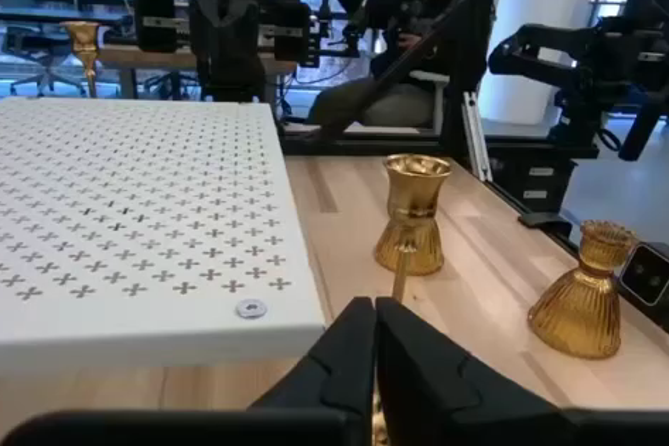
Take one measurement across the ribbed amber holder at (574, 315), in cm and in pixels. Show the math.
True size ≈ 11.0 cm
Opposite edges: (571, 354), (589, 221)
Apparent size = sqrt((589 - 571)^2 + (354 - 221)^2) = 134 px
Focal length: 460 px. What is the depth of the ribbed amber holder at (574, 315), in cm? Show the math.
Distance from the camera = focal length * true size / apparent size = 460 * 11.0 / 134 = 37.8 cm
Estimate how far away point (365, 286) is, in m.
0.449
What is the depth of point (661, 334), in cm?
40.8
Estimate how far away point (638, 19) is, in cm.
77.8
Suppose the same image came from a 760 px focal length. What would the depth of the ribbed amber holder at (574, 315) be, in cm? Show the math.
Distance from the camera = focal length * true size / apparent size = 760 * 11.0 / 134 = 62.4 cm
